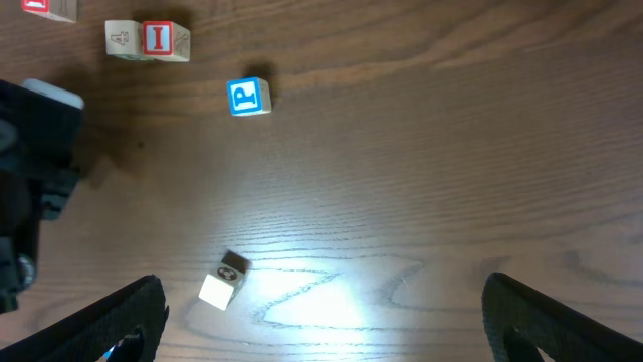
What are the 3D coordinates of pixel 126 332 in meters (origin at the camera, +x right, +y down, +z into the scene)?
(-0.046, 0.037, 0.078)

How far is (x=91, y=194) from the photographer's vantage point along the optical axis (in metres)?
0.37

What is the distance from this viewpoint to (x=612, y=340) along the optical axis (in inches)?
2.30

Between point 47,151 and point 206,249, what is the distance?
16.9 centimetres

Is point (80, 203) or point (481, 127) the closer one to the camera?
point (481, 127)

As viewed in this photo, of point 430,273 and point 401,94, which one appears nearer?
point 401,94

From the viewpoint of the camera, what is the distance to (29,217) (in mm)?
247

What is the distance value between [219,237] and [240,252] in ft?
0.09

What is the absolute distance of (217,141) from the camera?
0.33 meters

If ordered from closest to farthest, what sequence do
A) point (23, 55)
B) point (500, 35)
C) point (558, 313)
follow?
point (558, 313), point (500, 35), point (23, 55)

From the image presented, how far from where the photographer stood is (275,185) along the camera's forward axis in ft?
1.08

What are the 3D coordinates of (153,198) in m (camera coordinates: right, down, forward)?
(-0.181, 0.021, 0.355)

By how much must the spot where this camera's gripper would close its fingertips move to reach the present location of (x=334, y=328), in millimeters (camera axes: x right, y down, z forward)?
(17, 123, 251)

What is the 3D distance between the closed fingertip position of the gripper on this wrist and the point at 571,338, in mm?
59

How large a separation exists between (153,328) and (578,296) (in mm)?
362

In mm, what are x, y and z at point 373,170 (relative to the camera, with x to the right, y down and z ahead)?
(52, -8, 312)

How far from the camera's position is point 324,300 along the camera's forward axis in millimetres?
342

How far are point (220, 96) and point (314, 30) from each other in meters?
0.11

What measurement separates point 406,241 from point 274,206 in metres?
0.14

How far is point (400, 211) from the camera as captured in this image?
0.31m

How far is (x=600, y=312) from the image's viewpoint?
29.9cm

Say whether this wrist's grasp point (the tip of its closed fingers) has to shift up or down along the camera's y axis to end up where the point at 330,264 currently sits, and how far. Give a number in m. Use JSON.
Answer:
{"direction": "down", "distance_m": 0.053}

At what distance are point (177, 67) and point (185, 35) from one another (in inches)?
1.31

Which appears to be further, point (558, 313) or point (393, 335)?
point (393, 335)

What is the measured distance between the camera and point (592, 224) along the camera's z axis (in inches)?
11.34

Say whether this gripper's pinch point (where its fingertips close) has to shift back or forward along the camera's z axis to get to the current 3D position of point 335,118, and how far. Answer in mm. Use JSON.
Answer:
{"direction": "forward", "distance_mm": 215}

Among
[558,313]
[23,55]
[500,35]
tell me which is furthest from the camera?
[23,55]
